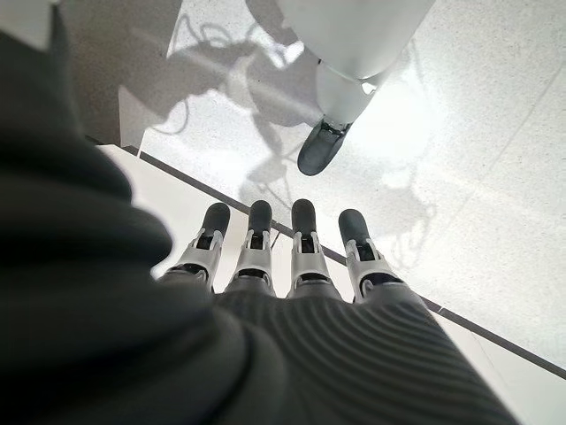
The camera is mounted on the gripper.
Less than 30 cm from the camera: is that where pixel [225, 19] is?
no
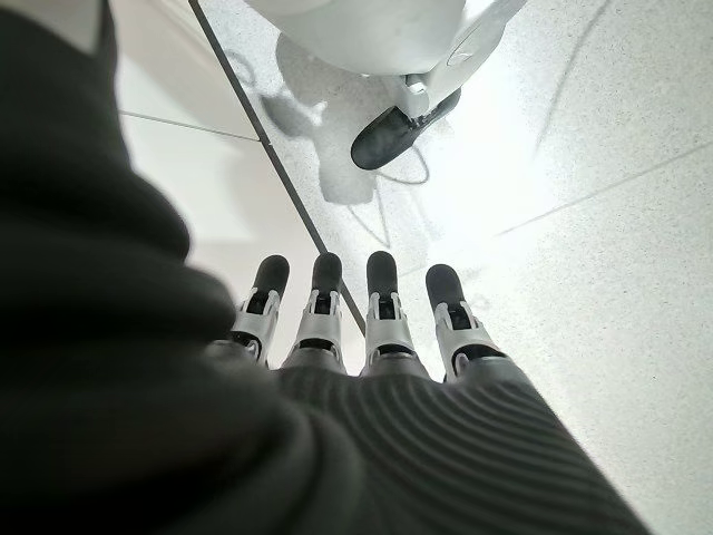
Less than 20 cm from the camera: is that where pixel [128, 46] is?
no
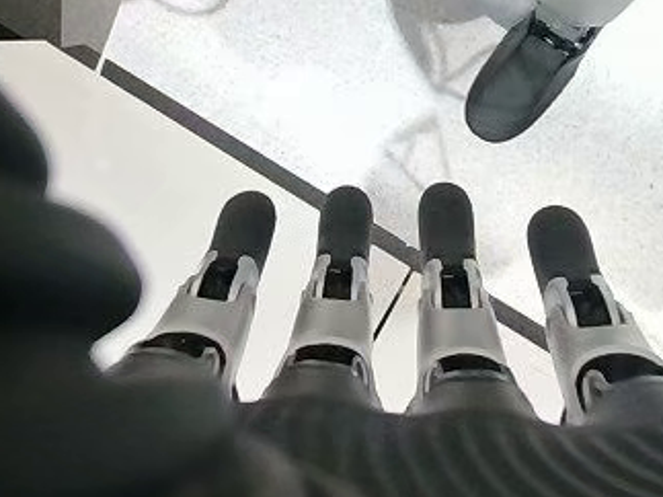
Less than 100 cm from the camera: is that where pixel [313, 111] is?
yes
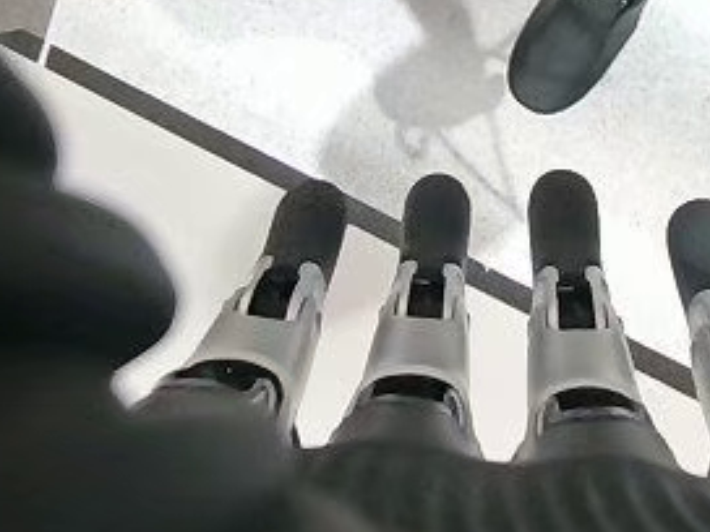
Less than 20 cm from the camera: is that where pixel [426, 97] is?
no
